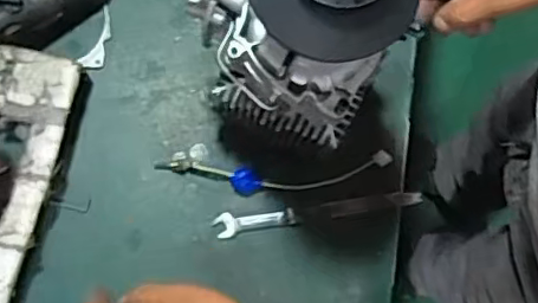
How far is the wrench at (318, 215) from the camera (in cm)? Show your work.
Edge pixels: (212, 225), (423, 200)
Actual size across the view ≈ 21.4 cm
Size in pixels = √((423 − 212)² + (225 − 200)²) = 212 px
Focal length ≈ 680 px
Depth = focal length × actual size ÷ size in pixels = 680 × 21.4 ÷ 212 = 68.6 cm
